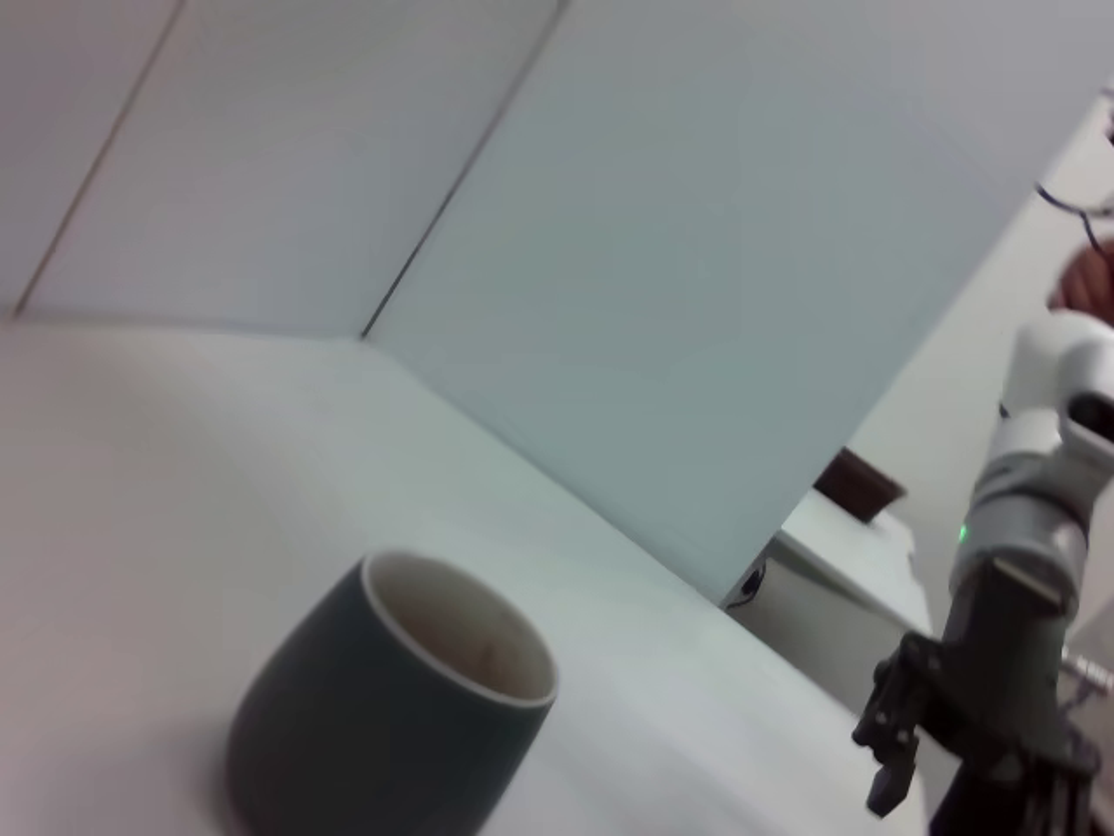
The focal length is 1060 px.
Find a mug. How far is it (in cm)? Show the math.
Position in the image: (394, 713)
Edge pixels: (274, 655), (507, 787)
Apparent size = √((507 - 274)² + (787 - 655)²) = 268 px
True size ≈ 8.6 cm
Distance from the camera = focal length × true size / apparent size = 1060 × 8.6 / 268 = 34.0 cm
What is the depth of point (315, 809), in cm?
32.1
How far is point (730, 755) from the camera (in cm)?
62.3
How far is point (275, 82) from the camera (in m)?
0.627
